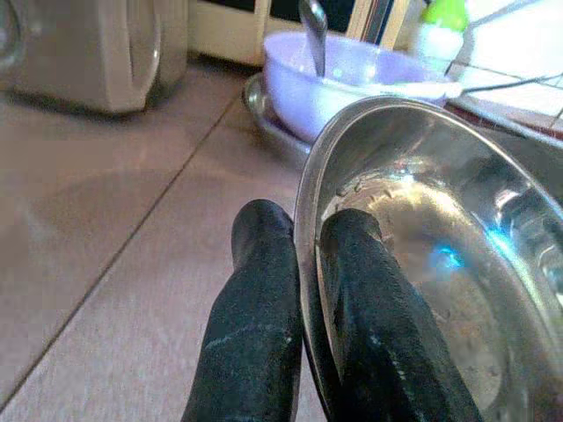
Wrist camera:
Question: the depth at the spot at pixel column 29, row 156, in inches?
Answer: 8.3 inches

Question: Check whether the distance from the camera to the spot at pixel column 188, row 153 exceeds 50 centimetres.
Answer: no

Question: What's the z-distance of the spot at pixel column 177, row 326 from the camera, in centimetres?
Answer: 14.4 centimetres

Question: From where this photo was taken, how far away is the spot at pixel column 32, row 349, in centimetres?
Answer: 12.8 centimetres

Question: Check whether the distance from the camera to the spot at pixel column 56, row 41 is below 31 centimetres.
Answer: yes

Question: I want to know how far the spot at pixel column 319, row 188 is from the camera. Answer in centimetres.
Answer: 9.8 centimetres

